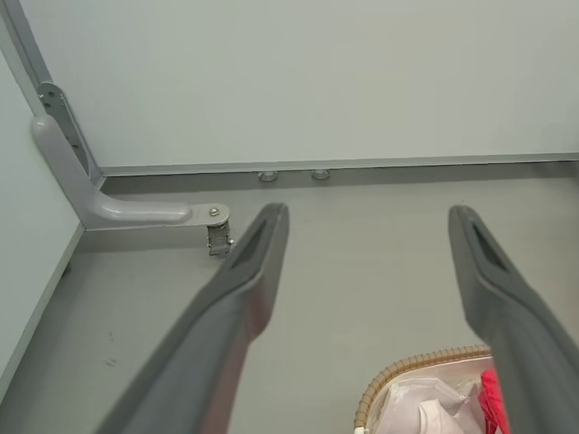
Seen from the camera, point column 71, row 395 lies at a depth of 594 millimetres.
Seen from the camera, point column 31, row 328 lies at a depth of 573 millimetres.
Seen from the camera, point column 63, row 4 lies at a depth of 634 millimetres.
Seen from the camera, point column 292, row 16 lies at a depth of 629 millimetres.
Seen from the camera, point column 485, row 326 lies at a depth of 87 millimetres.
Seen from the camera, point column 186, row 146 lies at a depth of 799 millimetres.
